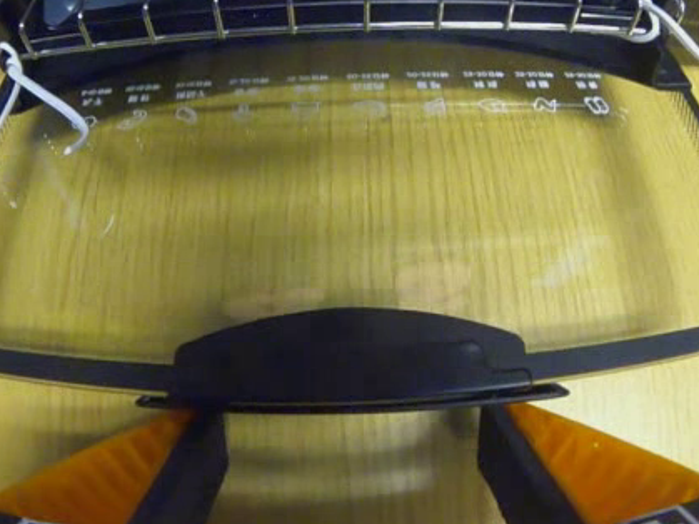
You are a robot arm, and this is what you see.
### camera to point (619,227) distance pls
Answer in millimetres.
About 180 millimetres.

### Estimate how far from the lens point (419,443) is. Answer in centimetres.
I'd say 15.9 centimetres.

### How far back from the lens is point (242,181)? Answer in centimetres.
About 18.4 centimetres from the camera.

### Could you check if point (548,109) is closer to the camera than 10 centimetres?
no

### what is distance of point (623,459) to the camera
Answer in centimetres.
Point (623,459) sits about 10.6 centimetres away.

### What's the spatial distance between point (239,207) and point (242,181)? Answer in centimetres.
I'd say 1.2 centimetres.

